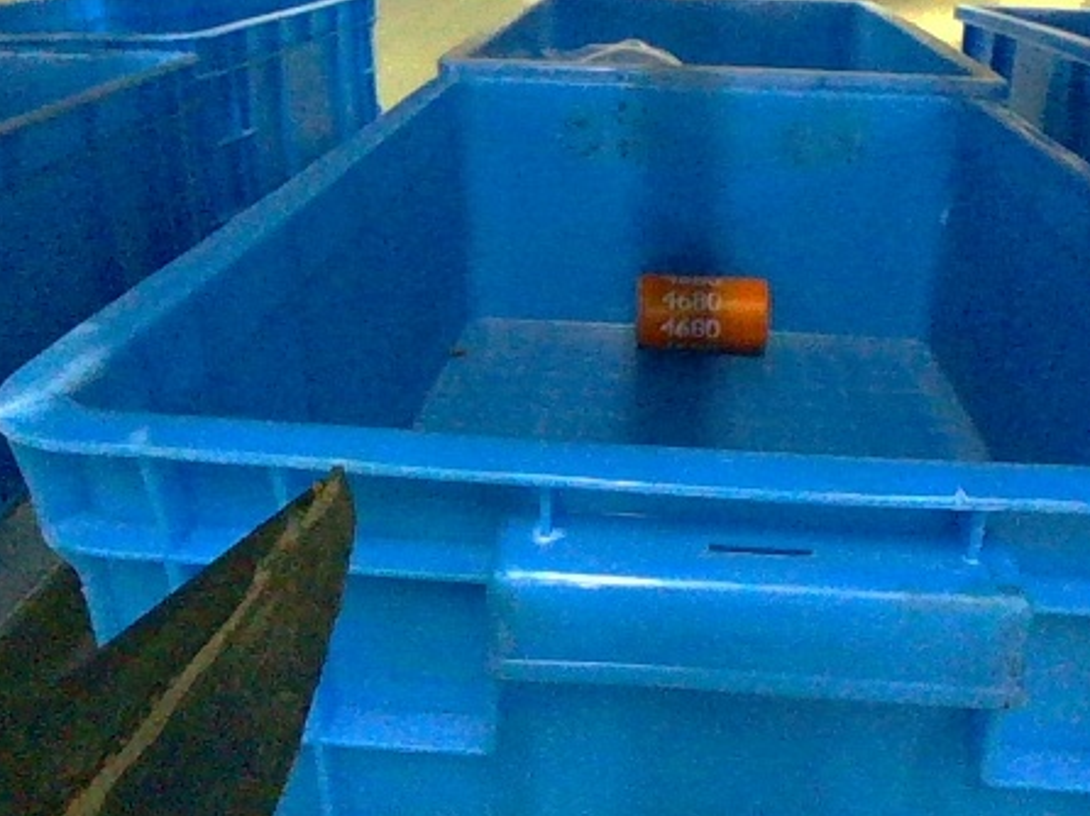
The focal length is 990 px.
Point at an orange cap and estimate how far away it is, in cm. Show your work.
Location: (707, 313)
Opposite edges: (639, 309), (769, 317)
Span in the image = √((769 − 639)² + (317 − 309)²) = 130 px
Actual span ≈ 7.5 cm
Distance = focal length × actual span / span in the image = 990 × 7.5 / 130 = 57.1 cm
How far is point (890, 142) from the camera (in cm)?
57.5
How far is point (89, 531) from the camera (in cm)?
20.4
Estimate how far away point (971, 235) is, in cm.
54.2
